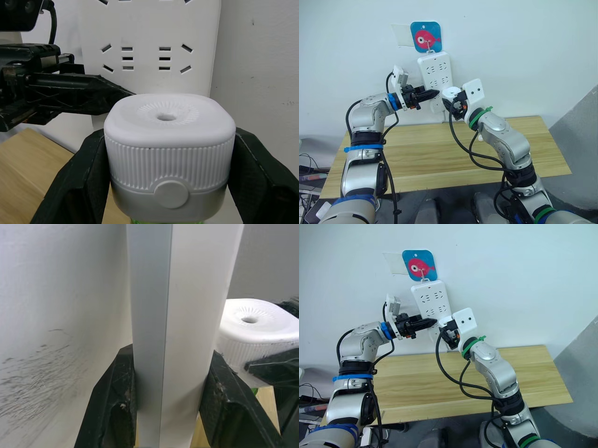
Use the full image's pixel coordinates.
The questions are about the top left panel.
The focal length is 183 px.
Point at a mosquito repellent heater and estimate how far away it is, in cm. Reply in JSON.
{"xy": [168, 135], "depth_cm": 6.4}
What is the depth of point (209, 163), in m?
0.07
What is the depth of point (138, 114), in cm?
8.2
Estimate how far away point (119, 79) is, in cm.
12.7
